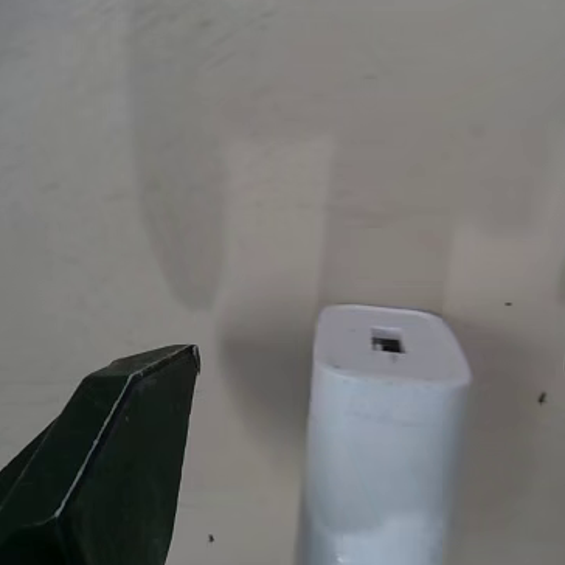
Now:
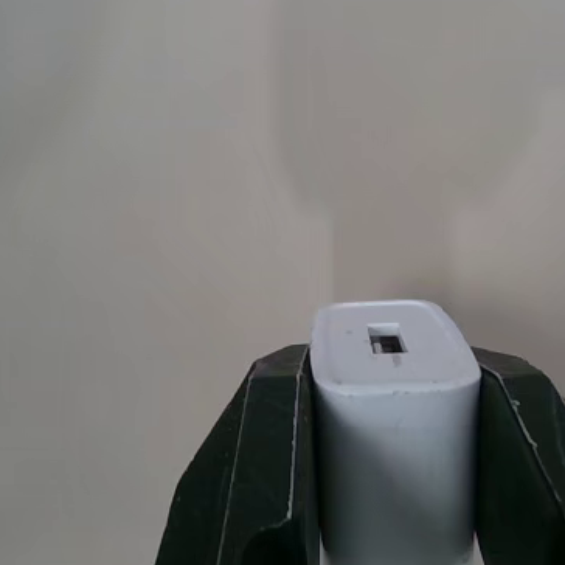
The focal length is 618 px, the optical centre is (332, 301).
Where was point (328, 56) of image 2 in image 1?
out of view
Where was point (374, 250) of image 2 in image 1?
[419, 100]
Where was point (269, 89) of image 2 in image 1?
out of view
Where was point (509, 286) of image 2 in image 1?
out of view
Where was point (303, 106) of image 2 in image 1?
out of view
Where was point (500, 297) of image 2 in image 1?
out of view
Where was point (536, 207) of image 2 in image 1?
out of view
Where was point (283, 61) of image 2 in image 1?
out of view
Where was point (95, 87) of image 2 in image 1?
out of view
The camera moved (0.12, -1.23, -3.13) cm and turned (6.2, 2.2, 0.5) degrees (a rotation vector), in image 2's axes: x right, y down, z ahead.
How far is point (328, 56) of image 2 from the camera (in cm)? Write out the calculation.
Same point in image 1: out of view, so can't triangulate
Depth by eye ~ 14.1 cm
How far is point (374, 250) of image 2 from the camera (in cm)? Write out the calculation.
Same point in image 1: (419, 100)
Lens distortion: small
With the camera's turn undone = (419, 100) rotated by (-6.2, -2.2, -0.5) degrees = (391, 172)
Shift in y = 172 - 250 = -78 px
Pixels from centre = 172 - 301 = -129 px
Depth = (focal length * move down - pixels from centre * move ahead) / shift = (618 * (-1.23) - (-129) * (-3.13)) / (-78) = (-760.14 - 403.77) / (-78) = -1163.91 / (-78) = 14.9 cm
